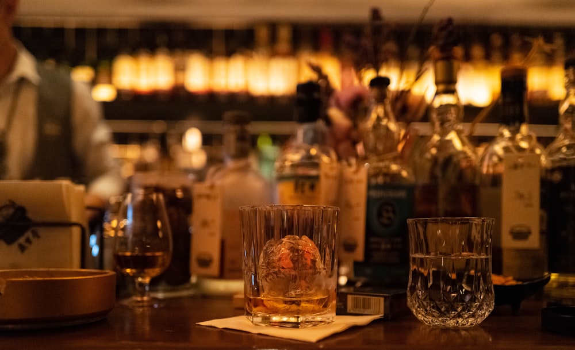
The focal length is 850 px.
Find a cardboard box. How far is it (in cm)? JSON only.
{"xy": [372, 302], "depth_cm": 82.3}
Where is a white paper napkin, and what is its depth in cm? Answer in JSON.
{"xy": [292, 332], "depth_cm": 72.3}
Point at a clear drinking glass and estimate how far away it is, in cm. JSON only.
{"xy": [289, 264], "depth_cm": 74.7}
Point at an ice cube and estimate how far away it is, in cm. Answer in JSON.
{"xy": [291, 268], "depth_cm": 74.8}
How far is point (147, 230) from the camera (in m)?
0.944
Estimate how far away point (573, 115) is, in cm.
92.8
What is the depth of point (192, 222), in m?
1.047
